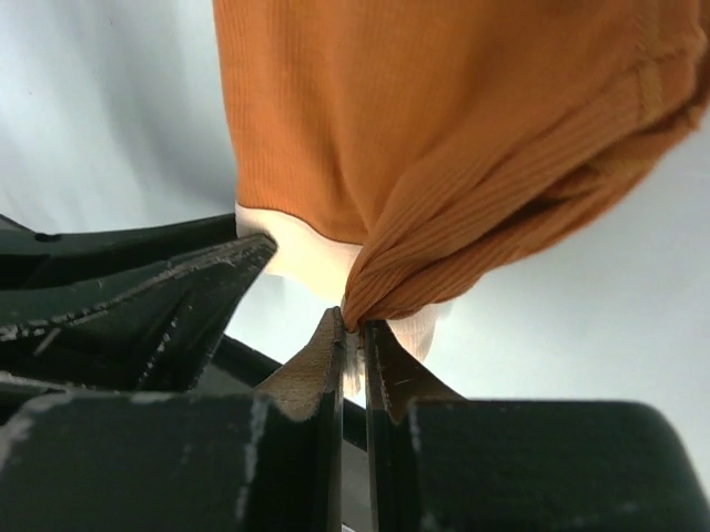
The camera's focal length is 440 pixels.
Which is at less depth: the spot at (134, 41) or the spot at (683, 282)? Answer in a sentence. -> The closer one is the spot at (683, 282).
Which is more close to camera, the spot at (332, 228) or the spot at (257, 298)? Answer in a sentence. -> The spot at (332, 228) sits closer.
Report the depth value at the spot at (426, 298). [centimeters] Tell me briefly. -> 14.7 cm.
